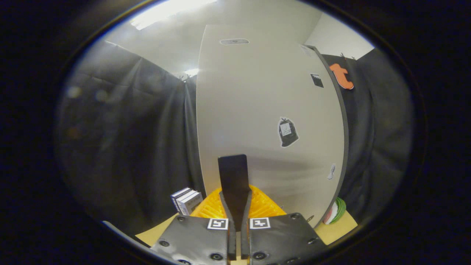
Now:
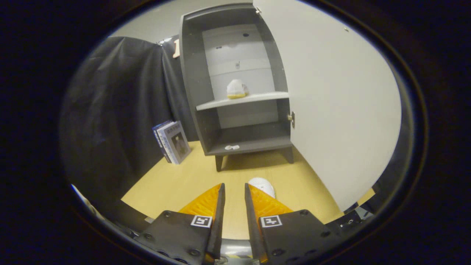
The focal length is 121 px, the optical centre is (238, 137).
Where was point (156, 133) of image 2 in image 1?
[174, 201]
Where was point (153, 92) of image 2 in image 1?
[172, 144]
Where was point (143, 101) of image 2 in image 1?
[160, 154]
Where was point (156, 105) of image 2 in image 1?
[174, 159]
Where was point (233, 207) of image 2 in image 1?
out of view
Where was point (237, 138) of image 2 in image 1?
hidden
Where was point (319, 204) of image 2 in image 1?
out of view
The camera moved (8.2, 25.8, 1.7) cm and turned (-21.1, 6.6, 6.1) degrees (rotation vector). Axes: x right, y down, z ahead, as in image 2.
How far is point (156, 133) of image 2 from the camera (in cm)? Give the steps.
In image 1: (174, 201)
Lens distortion: too large to triangulate
Estimated depth ~ 55.4 cm
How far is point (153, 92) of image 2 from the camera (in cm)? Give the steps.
In image 1: (172, 144)
Lens distortion: too large to triangulate
Estimated depth ~ 74.4 cm
